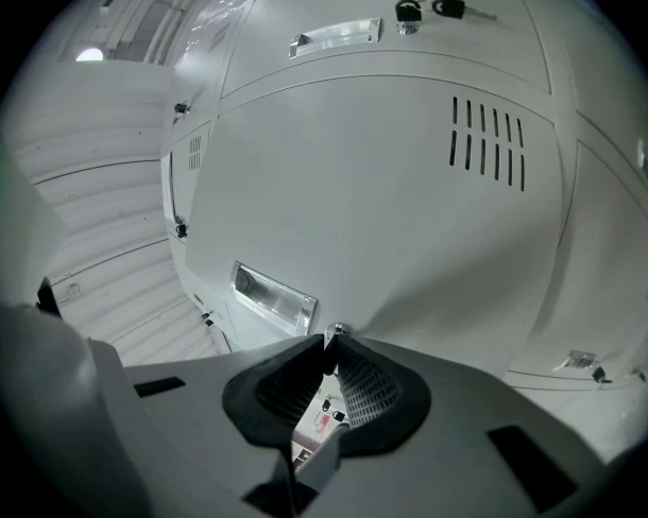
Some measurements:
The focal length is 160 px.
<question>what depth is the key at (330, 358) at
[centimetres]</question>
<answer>10.5 centimetres.</answer>
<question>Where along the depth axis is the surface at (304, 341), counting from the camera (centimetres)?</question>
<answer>9.6 centimetres.</answer>
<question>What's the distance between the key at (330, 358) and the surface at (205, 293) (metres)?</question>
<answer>0.494 metres.</answer>
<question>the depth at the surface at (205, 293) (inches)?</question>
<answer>16.9 inches.</answer>
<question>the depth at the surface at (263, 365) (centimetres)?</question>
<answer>6.0 centimetres.</answer>
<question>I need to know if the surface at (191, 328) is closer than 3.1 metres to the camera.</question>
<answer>Yes.</answer>
